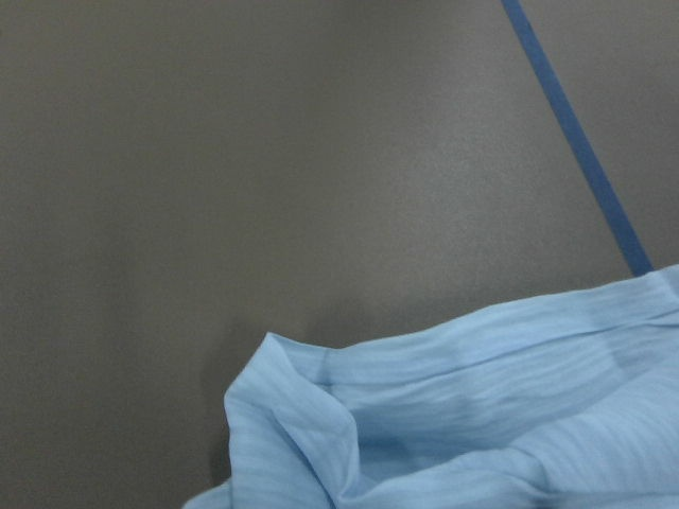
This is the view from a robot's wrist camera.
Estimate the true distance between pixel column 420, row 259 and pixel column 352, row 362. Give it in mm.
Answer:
~54 millimeters
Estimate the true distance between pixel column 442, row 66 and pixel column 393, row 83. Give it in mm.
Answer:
~29 millimeters
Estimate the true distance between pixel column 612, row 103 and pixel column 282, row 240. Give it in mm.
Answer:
~180 millimeters
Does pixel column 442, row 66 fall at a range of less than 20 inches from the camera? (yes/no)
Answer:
yes
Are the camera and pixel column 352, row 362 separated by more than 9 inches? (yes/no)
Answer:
no
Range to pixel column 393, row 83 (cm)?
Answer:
~25.0 centimeters
